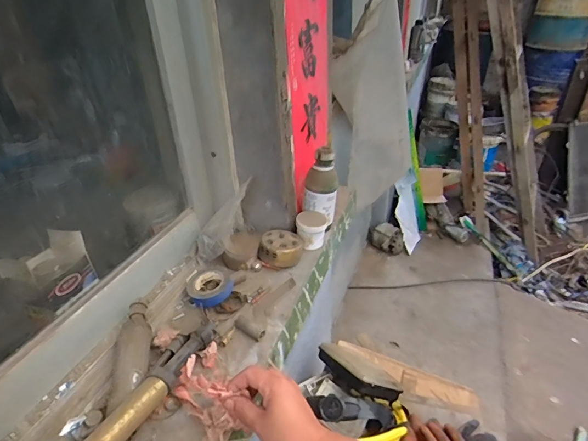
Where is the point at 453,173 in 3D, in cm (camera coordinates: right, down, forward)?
(104.2, -30.5, 246.9)

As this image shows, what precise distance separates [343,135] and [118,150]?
32.17 inches

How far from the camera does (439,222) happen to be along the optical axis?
2.328 meters

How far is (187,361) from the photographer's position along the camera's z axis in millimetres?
462

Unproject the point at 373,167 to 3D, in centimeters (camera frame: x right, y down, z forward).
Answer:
(30.8, -20.7, 147.4)

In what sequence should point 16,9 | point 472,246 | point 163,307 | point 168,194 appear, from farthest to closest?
1. point 472,246
2. point 168,194
3. point 163,307
4. point 16,9

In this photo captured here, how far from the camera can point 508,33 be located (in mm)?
1739

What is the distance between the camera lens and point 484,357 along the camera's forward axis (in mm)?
1615

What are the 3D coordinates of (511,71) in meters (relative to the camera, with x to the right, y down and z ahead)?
(1.009, -0.690, 1.754)

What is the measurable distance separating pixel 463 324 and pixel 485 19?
4.884 feet

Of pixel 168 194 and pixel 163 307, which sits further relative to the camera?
pixel 168 194

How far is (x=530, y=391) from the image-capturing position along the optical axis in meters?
1.482

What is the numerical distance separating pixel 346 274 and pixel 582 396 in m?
1.066

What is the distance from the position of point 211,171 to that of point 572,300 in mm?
2104

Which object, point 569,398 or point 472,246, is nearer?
point 569,398

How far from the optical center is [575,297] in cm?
197.8

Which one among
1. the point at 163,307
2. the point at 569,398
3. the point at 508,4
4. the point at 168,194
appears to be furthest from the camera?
the point at 508,4

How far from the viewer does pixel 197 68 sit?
1.947ft

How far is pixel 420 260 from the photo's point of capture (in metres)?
2.087

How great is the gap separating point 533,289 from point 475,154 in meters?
0.806

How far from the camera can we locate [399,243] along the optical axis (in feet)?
6.986

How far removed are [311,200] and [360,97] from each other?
1.893ft
